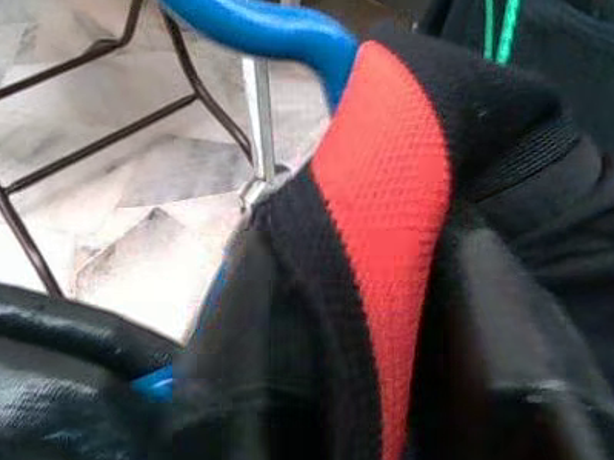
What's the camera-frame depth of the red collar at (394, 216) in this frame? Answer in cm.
6 centimeters
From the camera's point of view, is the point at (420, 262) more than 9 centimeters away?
no
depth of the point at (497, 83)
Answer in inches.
3 inches
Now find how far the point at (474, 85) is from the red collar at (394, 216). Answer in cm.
2 centimeters
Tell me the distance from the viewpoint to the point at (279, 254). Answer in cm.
7 centimeters
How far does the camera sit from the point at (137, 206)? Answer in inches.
44 inches
